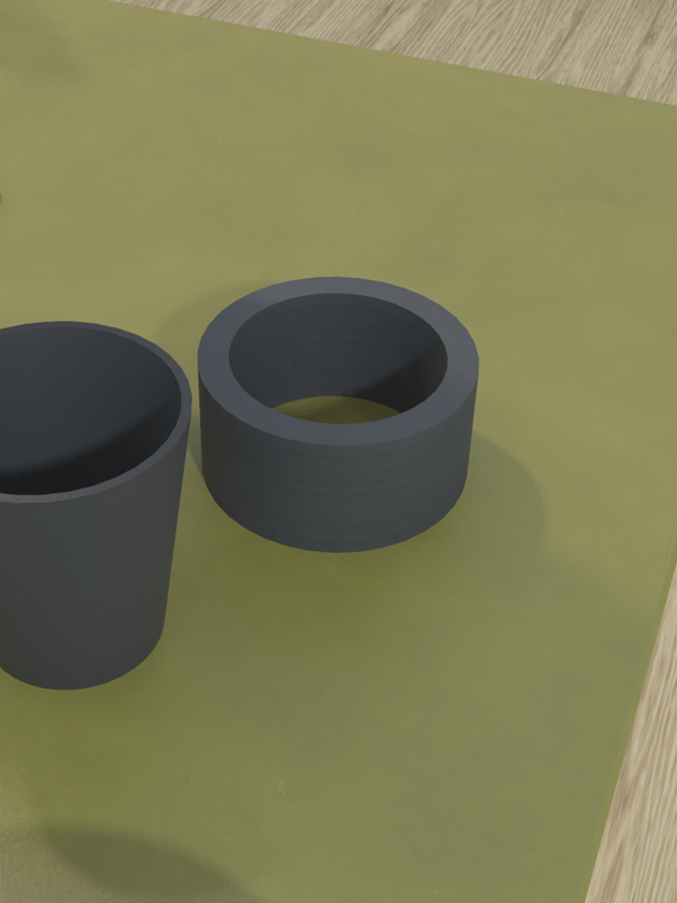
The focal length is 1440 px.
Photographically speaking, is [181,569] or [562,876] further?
[181,569]

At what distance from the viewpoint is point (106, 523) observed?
39.1 centimetres

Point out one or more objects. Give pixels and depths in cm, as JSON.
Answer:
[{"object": "cup", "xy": [99, 535], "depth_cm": 39.3}]

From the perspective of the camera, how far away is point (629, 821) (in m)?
1.397

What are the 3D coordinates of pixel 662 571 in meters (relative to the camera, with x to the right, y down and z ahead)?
(0.110, 0.041, 0.490)

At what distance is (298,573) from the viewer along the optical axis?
0.484 metres

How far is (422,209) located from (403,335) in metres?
0.155

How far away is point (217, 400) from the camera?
47.7 centimetres

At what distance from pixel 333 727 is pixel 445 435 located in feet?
0.348

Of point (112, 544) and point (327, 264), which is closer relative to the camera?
point (112, 544)

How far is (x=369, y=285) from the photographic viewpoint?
1.745 feet

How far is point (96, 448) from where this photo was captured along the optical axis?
0.459 metres

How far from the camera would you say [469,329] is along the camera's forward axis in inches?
23.43

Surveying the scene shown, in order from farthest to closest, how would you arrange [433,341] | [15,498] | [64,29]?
[64,29]
[433,341]
[15,498]

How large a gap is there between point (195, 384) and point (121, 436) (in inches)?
4.42

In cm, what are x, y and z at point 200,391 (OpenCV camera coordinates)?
(-4.7, -2.0, 49.3)

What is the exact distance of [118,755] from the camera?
0.425 metres

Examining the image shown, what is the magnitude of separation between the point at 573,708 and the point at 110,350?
0.179 metres
